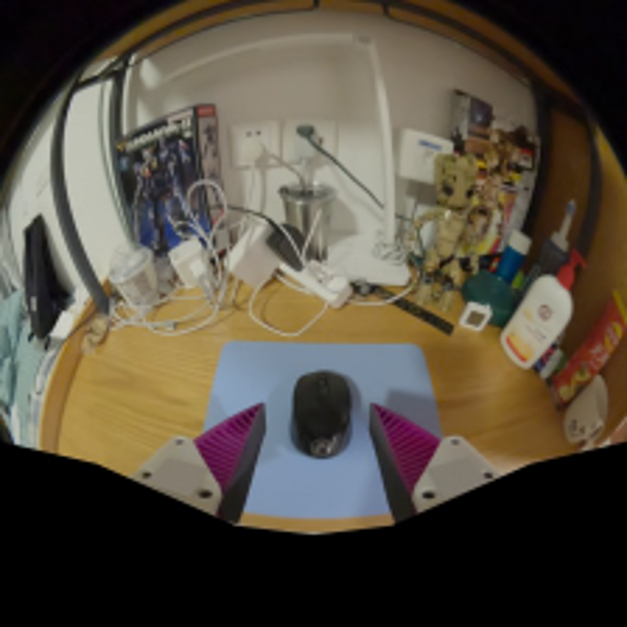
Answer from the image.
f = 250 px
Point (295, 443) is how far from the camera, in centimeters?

22.0 cm from the camera.

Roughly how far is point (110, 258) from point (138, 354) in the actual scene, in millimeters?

Best guess: 438 mm.

